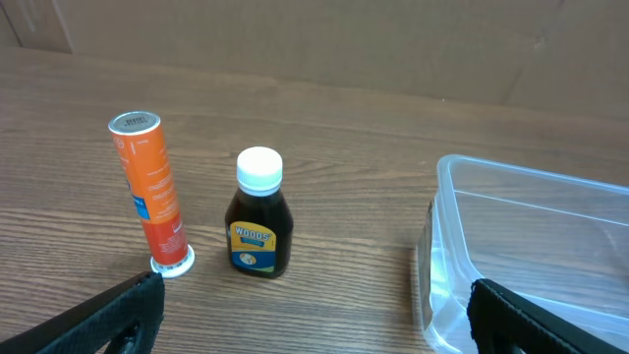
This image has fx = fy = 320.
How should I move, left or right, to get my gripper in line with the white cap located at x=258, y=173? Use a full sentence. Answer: From the hand's current position, the white cap located at x=258, y=173 is to the left.
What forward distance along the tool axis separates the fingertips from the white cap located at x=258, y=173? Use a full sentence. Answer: Looking down the gripper's axis, the fingertips are behind the white cap located at x=258, y=173 by 4.4 inches.
